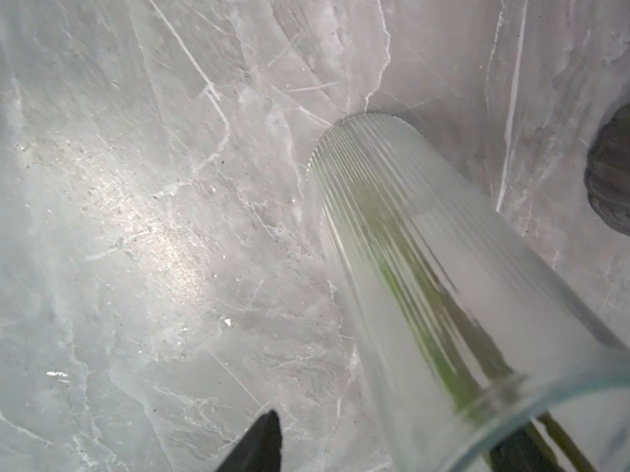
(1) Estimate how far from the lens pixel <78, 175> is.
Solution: The camera is 0.239 meters from pixel <78, 175>.
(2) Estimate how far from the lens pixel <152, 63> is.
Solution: The camera is 0.217 meters from pixel <152, 63>.
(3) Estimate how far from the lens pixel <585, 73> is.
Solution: The camera is 0.231 meters from pixel <585, 73>.
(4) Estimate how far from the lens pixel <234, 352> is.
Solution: The camera is 0.302 meters from pixel <234, 352>.
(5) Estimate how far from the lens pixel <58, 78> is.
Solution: The camera is 0.218 meters from pixel <58, 78>.
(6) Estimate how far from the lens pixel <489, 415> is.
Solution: The camera is 0.070 meters from pixel <489, 415>.
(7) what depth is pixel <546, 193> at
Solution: It's about 0.268 meters away.
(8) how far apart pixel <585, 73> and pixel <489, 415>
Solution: I get 0.264 meters.
